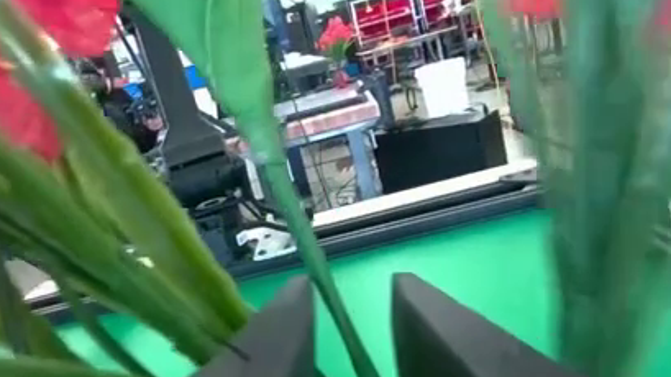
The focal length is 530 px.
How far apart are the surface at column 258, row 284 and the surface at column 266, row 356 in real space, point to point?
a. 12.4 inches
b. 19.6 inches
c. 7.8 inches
b
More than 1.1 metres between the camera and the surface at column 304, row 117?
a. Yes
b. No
a
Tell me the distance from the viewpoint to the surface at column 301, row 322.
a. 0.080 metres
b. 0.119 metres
a
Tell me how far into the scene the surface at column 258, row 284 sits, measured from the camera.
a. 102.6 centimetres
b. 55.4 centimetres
b
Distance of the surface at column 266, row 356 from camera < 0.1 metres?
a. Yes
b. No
a
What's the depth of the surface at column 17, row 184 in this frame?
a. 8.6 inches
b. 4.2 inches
b
